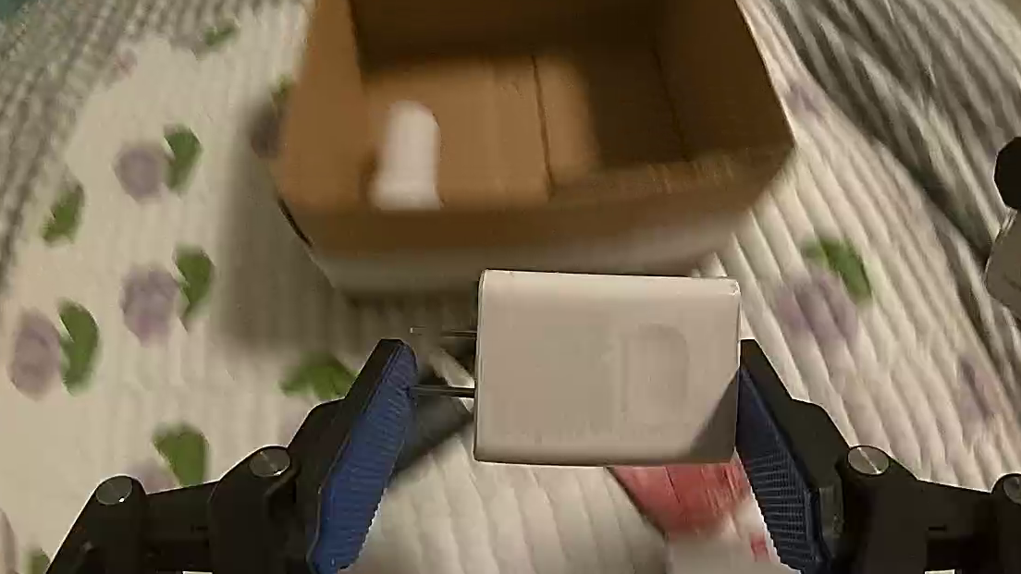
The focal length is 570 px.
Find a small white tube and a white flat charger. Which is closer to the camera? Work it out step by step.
Small white tube: pixel (407, 159), depth: about 30.2 cm
White flat charger: pixel (606, 370), depth: about 10.6 cm
Depths: 10.6 < 30.2
Answer: white flat charger
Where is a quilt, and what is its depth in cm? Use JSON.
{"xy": [126, 274], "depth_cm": 25.8}
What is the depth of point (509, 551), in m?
0.211
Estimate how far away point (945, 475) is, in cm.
22.1
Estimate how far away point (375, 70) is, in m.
0.373
